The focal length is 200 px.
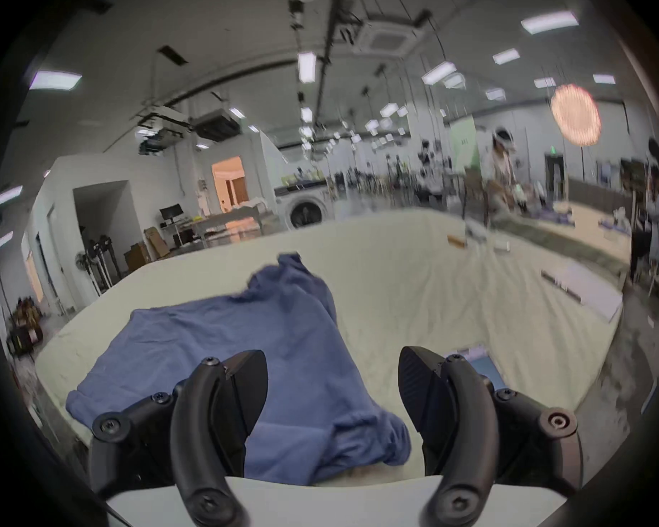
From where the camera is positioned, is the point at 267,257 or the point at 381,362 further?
the point at 267,257

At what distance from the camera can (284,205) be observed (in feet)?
6.943

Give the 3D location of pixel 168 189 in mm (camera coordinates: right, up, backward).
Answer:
(-5164, 2310, -4893)

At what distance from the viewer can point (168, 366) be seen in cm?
26.7

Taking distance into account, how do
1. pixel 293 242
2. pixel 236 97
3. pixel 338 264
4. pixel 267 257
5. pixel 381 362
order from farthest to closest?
pixel 236 97 > pixel 293 242 > pixel 267 257 > pixel 338 264 > pixel 381 362

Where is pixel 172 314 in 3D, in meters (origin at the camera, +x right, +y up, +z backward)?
(-0.417, -0.136, -0.425)

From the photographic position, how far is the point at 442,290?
0.364 meters

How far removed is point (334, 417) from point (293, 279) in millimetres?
297

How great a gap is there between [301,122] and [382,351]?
9.141 m

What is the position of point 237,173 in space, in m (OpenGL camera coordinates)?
(-3.215, 3.139, -6.219)

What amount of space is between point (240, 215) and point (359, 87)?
8.800m

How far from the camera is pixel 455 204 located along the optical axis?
3772mm

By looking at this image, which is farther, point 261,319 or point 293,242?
point 293,242

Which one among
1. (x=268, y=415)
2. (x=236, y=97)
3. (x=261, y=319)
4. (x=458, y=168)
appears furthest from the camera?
(x=236, y=97)

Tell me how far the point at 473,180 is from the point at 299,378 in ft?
7.710

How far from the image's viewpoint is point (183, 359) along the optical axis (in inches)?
11.31

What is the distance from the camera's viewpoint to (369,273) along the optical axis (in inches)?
19.22

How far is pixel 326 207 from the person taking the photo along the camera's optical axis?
2.189 m

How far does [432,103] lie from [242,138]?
6.833m

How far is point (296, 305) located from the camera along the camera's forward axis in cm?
37.8

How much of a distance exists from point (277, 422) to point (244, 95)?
9765mm

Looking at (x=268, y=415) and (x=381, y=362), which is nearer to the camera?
(x=268, y=415)

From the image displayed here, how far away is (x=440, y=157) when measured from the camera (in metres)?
5.788
